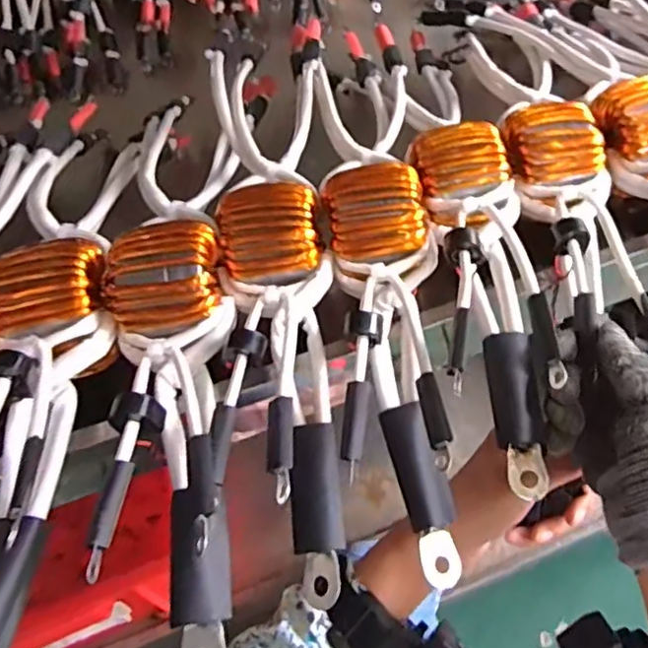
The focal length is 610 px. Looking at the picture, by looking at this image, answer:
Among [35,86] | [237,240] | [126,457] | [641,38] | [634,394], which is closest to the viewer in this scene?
[634,394]

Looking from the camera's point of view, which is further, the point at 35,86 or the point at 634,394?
the point at 35,86

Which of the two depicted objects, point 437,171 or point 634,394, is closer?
point 634,394

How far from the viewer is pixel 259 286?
0.39m

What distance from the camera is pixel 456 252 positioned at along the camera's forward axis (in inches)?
14.51

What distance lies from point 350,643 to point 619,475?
181 millimetres

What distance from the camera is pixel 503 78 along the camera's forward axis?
45.2 cm

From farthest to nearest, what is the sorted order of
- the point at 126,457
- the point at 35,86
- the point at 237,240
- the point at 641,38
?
the point at 35,86, the point at 641,38, the point at 237,240, the point at 126,457

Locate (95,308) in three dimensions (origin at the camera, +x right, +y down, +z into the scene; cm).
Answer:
(-13.4, -1.0, 37.9)

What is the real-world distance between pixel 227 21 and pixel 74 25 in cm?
16.4

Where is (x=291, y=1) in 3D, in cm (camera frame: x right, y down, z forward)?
(-3.6, -36.9, 67.6)

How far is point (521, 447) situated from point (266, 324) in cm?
16.8

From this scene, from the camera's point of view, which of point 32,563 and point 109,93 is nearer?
point 32,563

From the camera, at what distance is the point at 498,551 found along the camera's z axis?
1.08 meters

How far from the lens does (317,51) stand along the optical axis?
49.3 centimetres

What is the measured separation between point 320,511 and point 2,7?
0.66 meters

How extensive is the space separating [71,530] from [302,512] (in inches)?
19.24

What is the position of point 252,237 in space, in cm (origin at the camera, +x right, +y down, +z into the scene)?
(-4.3, -5.4, 37.9)

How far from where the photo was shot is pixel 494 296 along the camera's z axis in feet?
1.28

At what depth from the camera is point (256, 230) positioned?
0.38 m

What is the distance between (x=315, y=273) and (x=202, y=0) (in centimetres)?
45.7

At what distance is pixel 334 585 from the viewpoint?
0.34 meters

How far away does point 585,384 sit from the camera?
343mm
